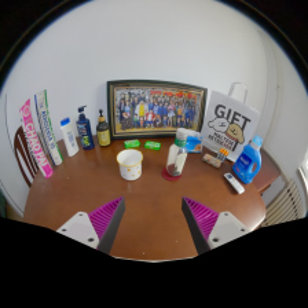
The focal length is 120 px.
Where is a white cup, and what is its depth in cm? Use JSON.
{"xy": [131, 165], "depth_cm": 40.5}
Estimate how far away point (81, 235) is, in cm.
5.7
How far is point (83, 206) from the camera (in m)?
0.335
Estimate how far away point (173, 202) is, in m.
0.398
